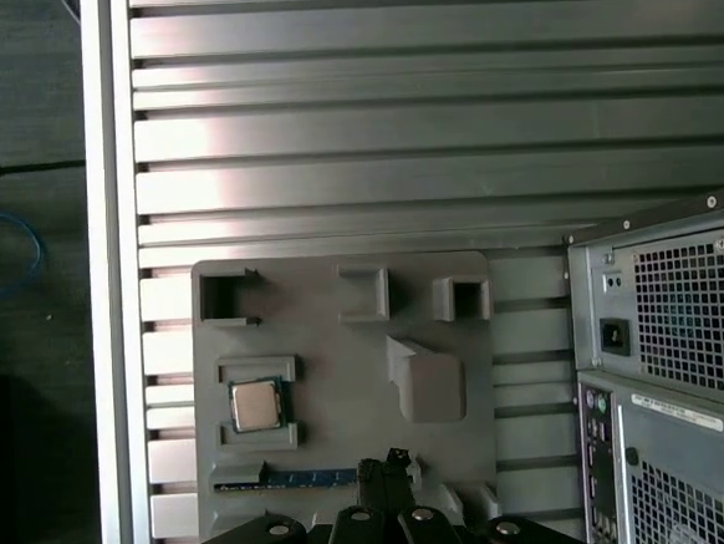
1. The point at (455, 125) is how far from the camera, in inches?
About 15.0 in.
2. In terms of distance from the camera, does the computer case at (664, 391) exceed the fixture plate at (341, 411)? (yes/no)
No.
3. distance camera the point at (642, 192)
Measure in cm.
About 38.4 cm.
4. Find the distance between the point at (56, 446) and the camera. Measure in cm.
About 116.5 cm.
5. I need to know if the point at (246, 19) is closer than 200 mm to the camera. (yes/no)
No.
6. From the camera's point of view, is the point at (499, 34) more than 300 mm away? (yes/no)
Yes.
